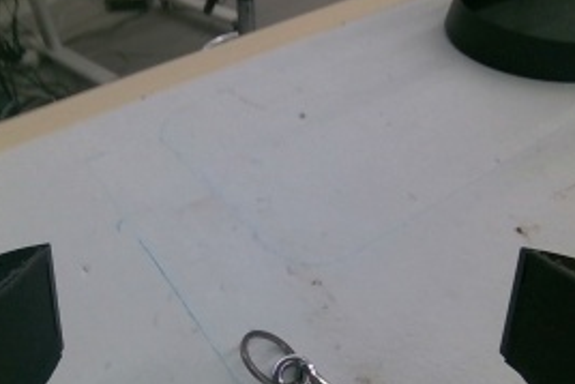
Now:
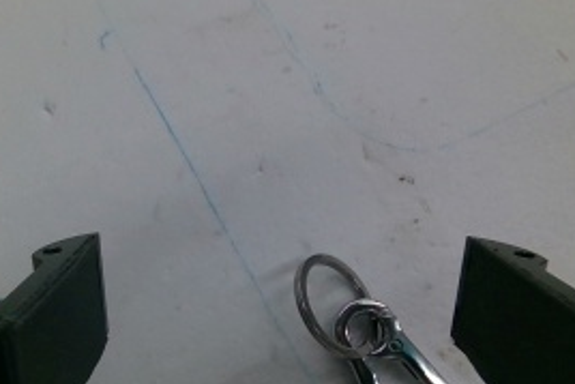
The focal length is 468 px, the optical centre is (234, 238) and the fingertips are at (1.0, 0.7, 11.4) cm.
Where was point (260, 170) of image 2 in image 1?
[221, 289]
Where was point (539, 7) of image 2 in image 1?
[394, 171]
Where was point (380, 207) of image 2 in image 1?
[301, 301]
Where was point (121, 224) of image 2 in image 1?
[132, 330]
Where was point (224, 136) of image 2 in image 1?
[197, 271]
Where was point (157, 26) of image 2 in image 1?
[152, 213]
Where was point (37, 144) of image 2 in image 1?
[78, 291]
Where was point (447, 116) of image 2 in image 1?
[340, 242]
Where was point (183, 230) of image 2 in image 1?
[172, 330]
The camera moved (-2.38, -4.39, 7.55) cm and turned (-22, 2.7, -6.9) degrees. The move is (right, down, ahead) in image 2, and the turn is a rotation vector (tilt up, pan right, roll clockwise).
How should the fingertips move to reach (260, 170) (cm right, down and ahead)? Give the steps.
In image 1: (221, 289)
Lens distortion: small
With the camera's turn undone = (221, 289) rotated by (22, -2.7, 6.9) degrees = (203, 103)
Shift in y = 103 - 170 = -67 px
Pixels from centre = 103 - 238 = -135 px
Depth = (focal length × move down - pixels from centre × move ahead) / shift = (468 × (-4.39) - (-135) × 7.55) / (-67) = (-2054.52 - (-1019.25)) / (-67) = -1035.27 / (-67) = 15.5 cm
Right of the camera = (x - centre x) × depth / focal length = (260 - 234) × 15.5 / 468 = 0.9 cm
Down from the camera = (y - centre y) × depth / focal length = (170 - 238) × 15.5 / 468 = -2.3 cm
From the fingertips = (right, down, depth) - fingertips = (0.9, -2.3, 15.5) - (1.0, 0.7, 11.4) = (-0.1, -3.0, 4.1) cm
Would the fingertips close on that exact spot? no
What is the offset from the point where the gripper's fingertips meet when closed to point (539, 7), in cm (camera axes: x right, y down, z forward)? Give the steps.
In image 1: (394, 171)
Lens distortion: small
With the camera's turn undone = (394, 171) rotated by (22, -2.7, 6.9) degrees = (408, -8)
Shift in x = 408 - 539 = -131 px
Pixels from centre = 408 - 234 = 174 px
Depth = (focal length × move right - pixels from centre × move ahead) / shift = (468 × (-2.38) - 174 × 7.55) / (-131) = (-1113.84 - 1313.7) / (-131) = -2427.54 / (-131) = 18.5 cm
Right of the camera ≈ 12.2 cm
Down from the camera ≈ -9.2 cm
From the fingertips = (right, down, depth) - fingertips = (12.2, -9.2, 18.5) - (1.0, 0.7, 11.4) = (11.2, -9.9, 7.1) cm
Would the fingertips close on that exact spot? no
